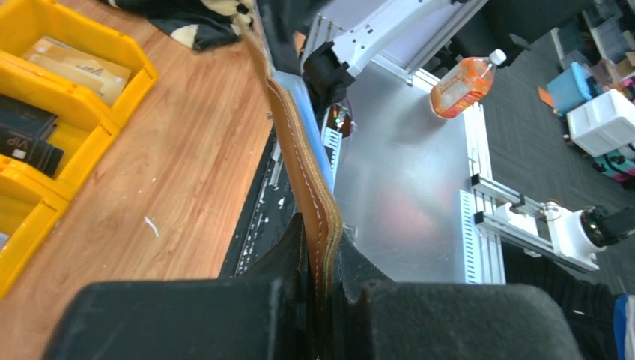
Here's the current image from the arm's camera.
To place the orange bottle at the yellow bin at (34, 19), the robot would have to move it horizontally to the left in the image.
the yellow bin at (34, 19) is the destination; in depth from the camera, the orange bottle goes closer
